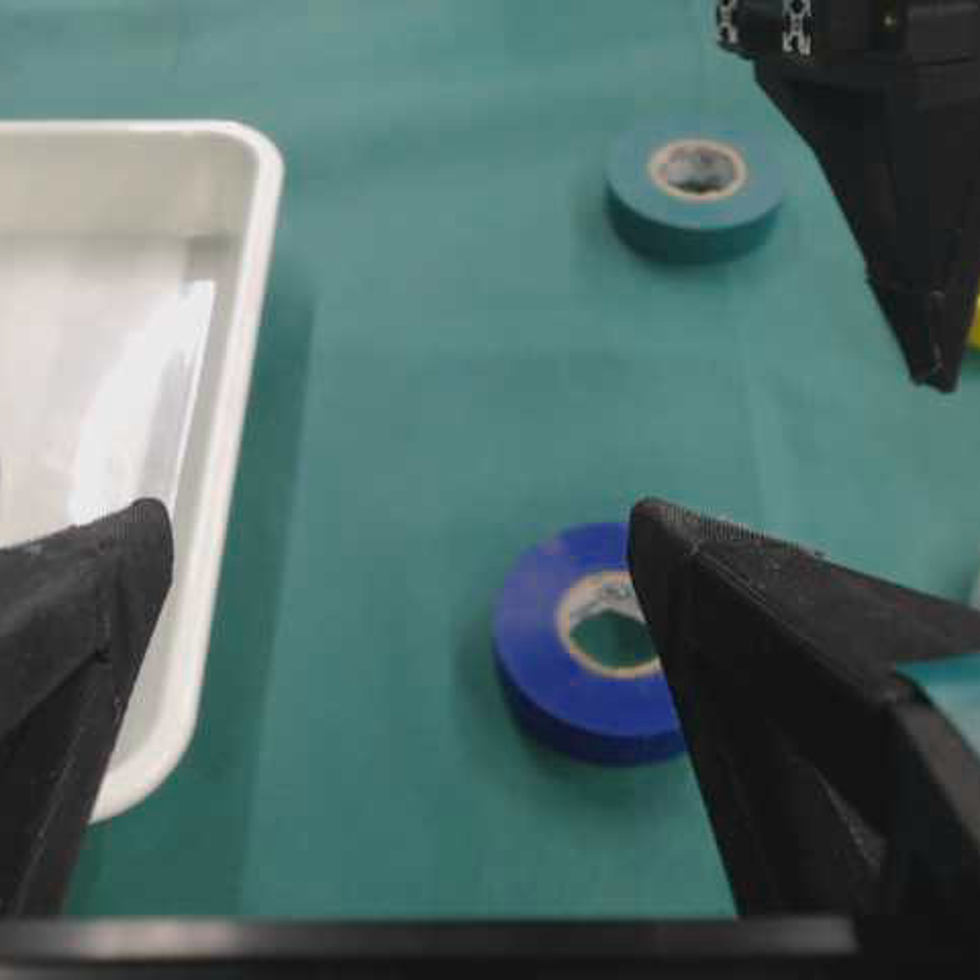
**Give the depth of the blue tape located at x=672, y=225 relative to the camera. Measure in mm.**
Estimated at 502mm.

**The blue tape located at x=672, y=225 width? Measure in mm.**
About 68mm, judging by the image.

